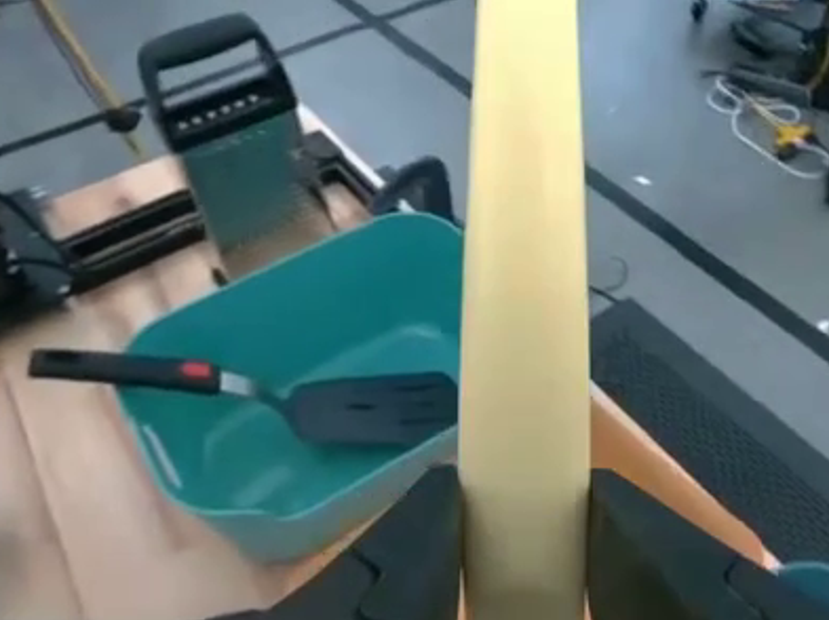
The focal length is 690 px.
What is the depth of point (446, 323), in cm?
60.9
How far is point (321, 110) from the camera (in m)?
2.528
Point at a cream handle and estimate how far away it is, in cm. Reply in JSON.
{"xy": [524, 460], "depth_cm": 10.2}
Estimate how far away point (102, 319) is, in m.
0.673
